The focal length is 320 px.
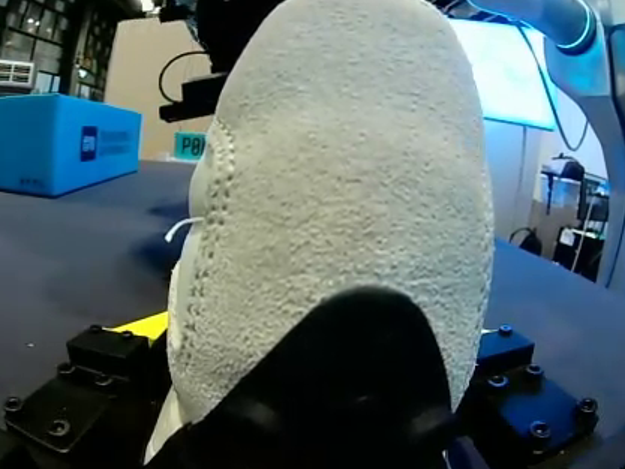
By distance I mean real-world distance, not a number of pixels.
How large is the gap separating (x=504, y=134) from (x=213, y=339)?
2.63 m

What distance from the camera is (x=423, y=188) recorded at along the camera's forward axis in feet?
0.20

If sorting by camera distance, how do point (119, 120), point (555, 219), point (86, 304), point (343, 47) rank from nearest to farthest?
point (343, 47) < point (86, 304) < point (119, 120) < point (555, 219)

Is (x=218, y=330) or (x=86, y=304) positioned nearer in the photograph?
(x=218, y=330)

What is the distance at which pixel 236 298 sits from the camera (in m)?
0.06

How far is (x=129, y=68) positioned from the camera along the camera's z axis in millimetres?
2036

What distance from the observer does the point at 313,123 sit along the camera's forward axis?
61 millimetres

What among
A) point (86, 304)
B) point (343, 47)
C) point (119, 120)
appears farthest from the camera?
point (119, 120)

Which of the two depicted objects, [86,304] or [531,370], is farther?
[86,304]

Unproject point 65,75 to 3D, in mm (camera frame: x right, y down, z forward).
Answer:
(-4590, -2753, 3954)

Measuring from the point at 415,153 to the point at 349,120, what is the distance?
15mm

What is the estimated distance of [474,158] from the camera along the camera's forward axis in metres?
0.07

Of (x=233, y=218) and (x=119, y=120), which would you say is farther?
(x=119, y=120)

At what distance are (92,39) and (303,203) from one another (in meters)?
6.73

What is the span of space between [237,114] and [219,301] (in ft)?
0.13

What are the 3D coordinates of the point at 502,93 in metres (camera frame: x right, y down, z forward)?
(1.143, -0.790, 1.494)

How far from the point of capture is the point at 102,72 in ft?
14.22

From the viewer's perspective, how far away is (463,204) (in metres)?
0.06

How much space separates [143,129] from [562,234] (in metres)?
3.45

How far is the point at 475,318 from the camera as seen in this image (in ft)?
0.22

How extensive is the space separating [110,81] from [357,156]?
9.527 feet

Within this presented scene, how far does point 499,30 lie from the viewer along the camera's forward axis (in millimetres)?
1376

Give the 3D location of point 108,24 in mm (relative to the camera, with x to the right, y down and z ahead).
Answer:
(-3907, -3847, 4091)
